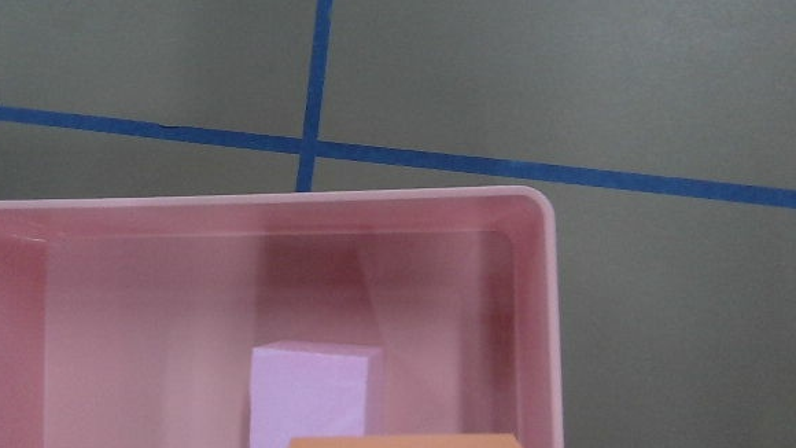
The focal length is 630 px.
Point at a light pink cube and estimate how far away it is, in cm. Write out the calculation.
Pixel: (312, 389)
Opposite edges: (252, 405), (381, 412)
Size in pixels = √((381 − 252)² + (412 − 405)²) = 129 px
True size ≈ 7.1 cm
Distance = focal length × true size ÷ size in pixels = 630 × 7.1 ÷ 129 = 34.7 cm
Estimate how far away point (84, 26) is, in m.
0.427
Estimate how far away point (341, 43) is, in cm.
39.3
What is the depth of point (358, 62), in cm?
39.1
